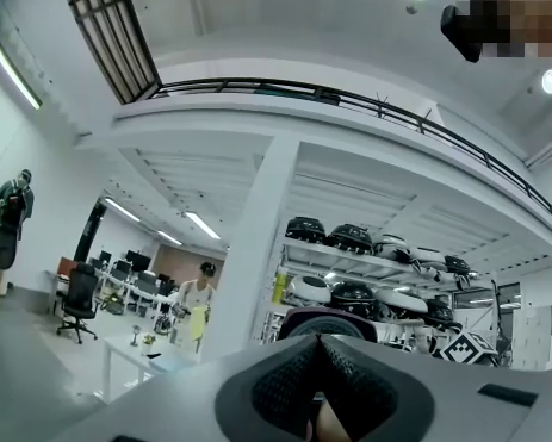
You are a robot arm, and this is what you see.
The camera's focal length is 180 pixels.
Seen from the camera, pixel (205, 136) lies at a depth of 1.68 meters.
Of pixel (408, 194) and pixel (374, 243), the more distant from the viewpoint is pixel (408, 194).
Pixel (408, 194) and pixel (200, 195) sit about 3.35 meters from each other.
